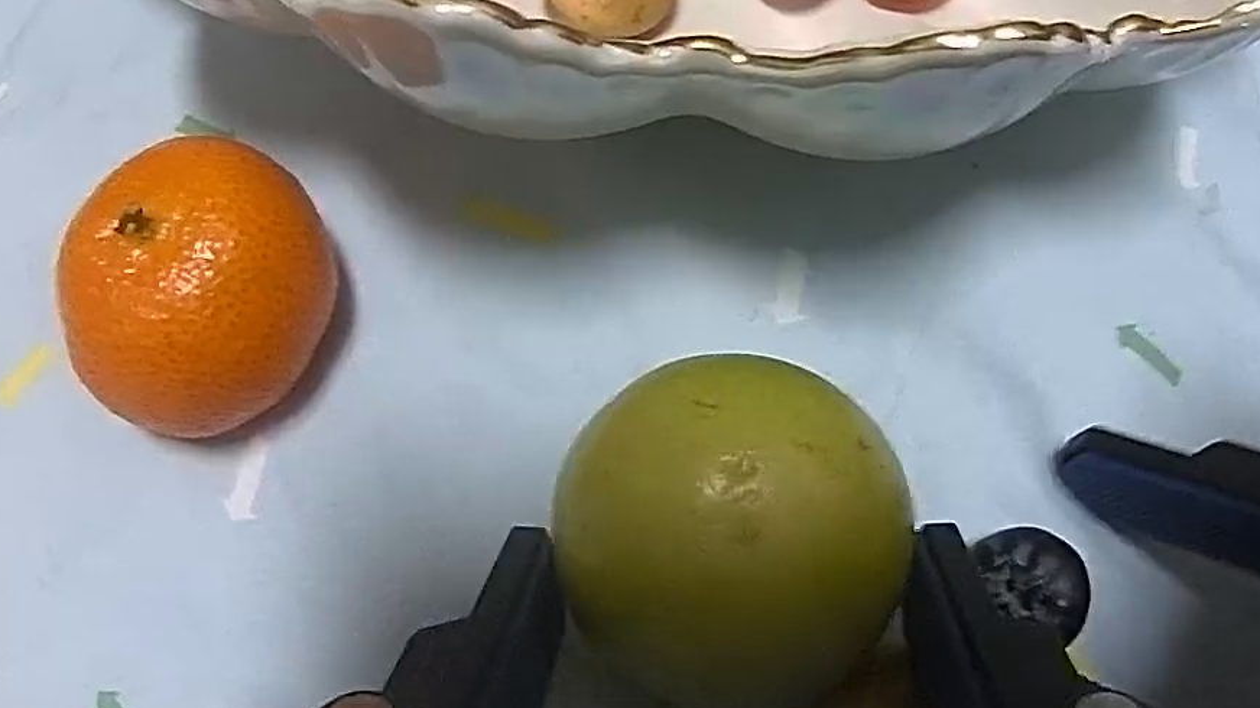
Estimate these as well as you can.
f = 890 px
To slide the large green round fruit at pixel 728,525 toward the tangerine at pixel 200,276, which way do I push it, right or left, from the camera's view?
left

From the camera's view, can you rule out the large green round fruit at pixel 728,525 being to the right of the tangerine at pixel 200,276?
no

